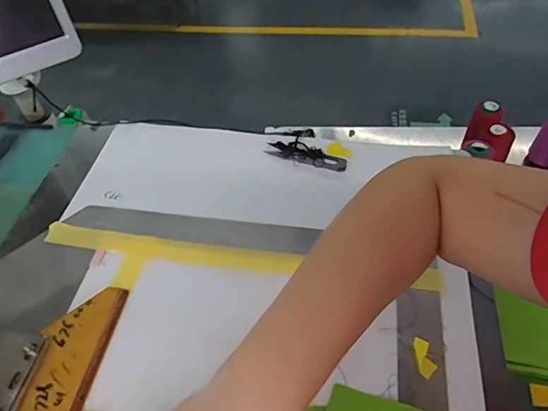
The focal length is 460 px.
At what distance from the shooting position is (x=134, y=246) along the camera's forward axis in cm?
48.1

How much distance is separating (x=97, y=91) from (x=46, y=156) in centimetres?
203.7

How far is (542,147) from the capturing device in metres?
0.907

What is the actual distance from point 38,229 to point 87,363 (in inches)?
7.26

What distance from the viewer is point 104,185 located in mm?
542

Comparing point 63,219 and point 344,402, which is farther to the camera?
point 63,219

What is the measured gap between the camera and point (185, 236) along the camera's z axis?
19.43 inches

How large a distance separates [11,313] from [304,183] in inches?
13.77

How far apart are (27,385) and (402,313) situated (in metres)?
0.332

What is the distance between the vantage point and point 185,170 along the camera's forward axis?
1.847 ft

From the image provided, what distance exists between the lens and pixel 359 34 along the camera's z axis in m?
2.365

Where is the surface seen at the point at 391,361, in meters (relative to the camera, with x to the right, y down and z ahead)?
(0.102, 0.135, 0.396)

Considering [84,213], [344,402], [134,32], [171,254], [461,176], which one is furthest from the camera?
[134,32]

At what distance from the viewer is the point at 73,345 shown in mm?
411

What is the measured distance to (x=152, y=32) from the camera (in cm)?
211.2

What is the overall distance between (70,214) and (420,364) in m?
0.399

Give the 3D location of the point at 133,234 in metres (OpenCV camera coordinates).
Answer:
(-0.151, 0.032, 0.491)

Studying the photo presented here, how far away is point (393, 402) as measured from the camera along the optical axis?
371 millimetres

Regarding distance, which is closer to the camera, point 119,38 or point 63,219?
point 63,219

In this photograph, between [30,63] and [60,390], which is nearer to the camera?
[60,390]

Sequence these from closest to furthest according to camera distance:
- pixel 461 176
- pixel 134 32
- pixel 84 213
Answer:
1. pixel 461 176
2. pixel 84 213
3. pixel 134 32

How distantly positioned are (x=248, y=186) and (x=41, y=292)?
0.258 meters

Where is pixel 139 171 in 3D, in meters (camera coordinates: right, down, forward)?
(-0.163, -0.041, 0.552)
